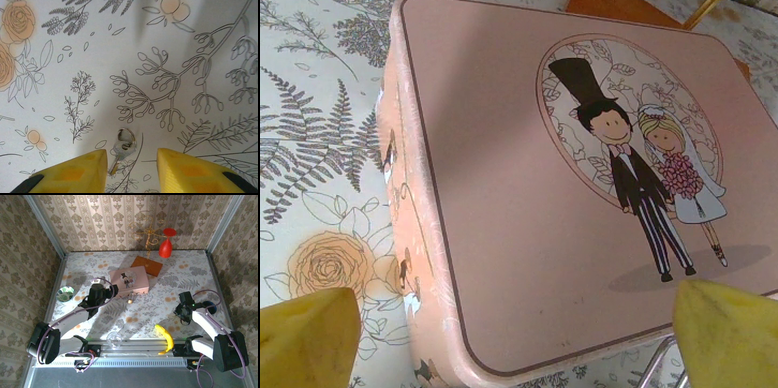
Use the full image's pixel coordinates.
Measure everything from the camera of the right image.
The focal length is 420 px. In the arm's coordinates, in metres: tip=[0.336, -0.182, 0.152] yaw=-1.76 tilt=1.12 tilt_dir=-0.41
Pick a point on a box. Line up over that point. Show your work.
Box: at (590, 194)
Where the gripper would land: (449, 346)
Gap right in the image ≈ 0.058 m
Gap up in the image ≈ 0.064 m
Image right, in the arm's axes = (cos(yaw), sin(yaw)) = (cos(-1.76), sin(-1.76)) = (-0.188, -0.982)
Image up, in the arm's axes = (-sin(yaw), cos(yaw)) = (0.982, -0.188)
Move = gap right × image right + gap up × image up = 0.058 × (-0.188, -0.982) + 0.064 × (0.982, -0.188) = (0.052, -0.069) m
Target = tip + move = (0.336, -0.182) + (0.052, -0.069) = (0.388, -0.251) m
Length of the move = √(0.052² + (-0.069)²) = 0.086 m
Already lined up (within 0.02 m)? 0.086 ≥ 0.02, so no
